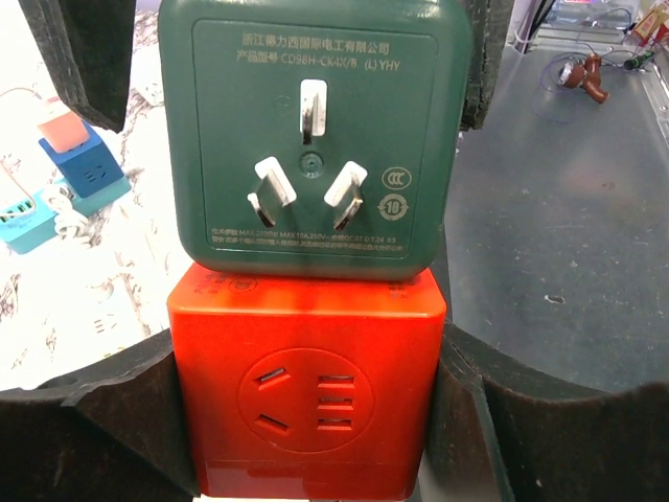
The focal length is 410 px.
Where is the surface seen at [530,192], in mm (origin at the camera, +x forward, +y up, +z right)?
(601, 93, 285)

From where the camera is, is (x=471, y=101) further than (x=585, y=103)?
No

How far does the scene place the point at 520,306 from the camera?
509 millimetres

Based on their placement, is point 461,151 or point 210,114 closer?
point 210,114

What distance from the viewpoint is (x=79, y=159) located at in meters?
0.475

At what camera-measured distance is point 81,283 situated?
492 millimetres

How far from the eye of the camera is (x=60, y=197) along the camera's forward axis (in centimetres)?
48.0

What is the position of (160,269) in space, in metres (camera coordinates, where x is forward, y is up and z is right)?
(0.508, -0.017, -0.220)

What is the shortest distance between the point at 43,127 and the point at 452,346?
51.2cm

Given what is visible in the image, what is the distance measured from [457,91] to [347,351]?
0.056m

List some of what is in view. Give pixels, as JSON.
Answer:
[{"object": "red socket", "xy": [312, 402]}]

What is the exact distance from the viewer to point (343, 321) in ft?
0.271

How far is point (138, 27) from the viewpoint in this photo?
74.2cm

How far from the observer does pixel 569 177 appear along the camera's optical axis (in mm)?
620

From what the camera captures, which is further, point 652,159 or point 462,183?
point 652,159

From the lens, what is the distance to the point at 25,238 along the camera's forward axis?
494 millimetres

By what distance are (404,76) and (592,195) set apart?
2.136ft

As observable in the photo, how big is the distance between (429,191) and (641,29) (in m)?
1.007
